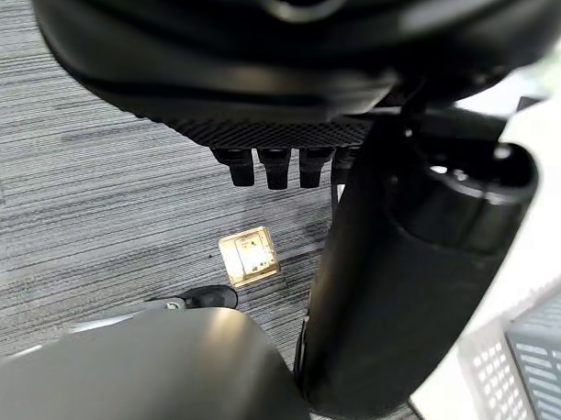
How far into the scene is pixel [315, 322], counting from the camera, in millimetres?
73
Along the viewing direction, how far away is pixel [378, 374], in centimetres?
7
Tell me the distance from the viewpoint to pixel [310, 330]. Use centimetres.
8
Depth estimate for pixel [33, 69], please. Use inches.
25
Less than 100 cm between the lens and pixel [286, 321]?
Yes
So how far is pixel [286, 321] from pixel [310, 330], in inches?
23
